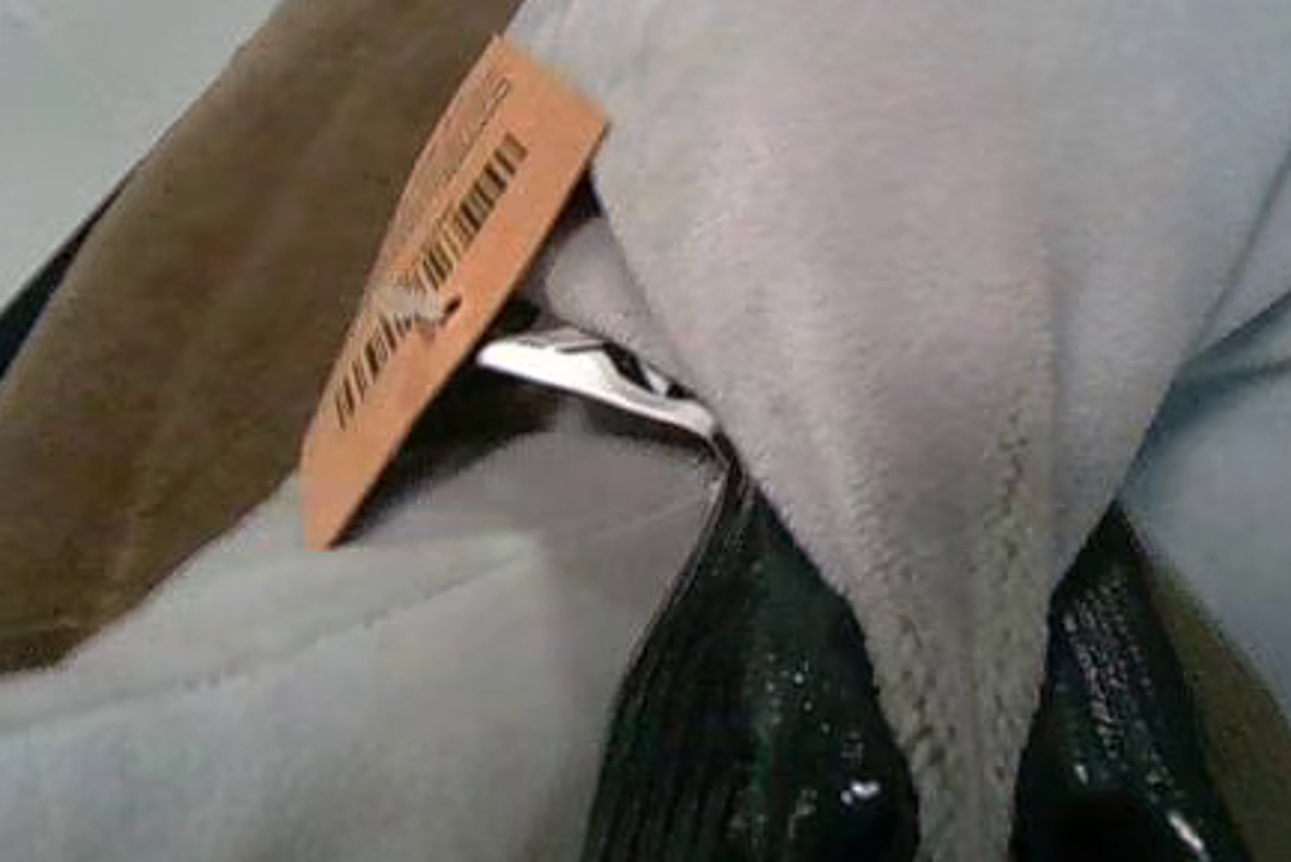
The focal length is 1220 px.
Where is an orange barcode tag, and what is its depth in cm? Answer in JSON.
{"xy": [445, 278], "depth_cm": 11.9}
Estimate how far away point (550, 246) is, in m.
0.11
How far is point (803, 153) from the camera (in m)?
0.08
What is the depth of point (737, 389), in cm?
7.4
